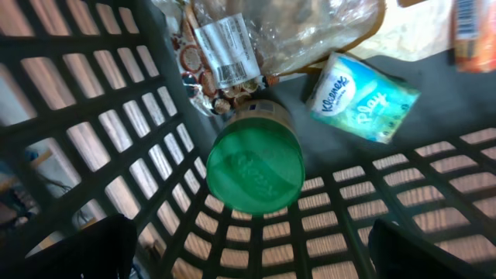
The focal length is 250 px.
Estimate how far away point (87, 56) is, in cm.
14.6
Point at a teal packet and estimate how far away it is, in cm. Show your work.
Location: (360, 101)
Endpoints: (317, 81), (402, 120)
Size in the image = √((402 − 317)² + (120 − 81)²) = 94 px
True size ≈ 7.4 cm
Depth = focal length × true size / size in the image = 250 × 7.4 / 94 = 19.7 cm
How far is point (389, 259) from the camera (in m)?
0.083
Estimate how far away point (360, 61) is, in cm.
20.5
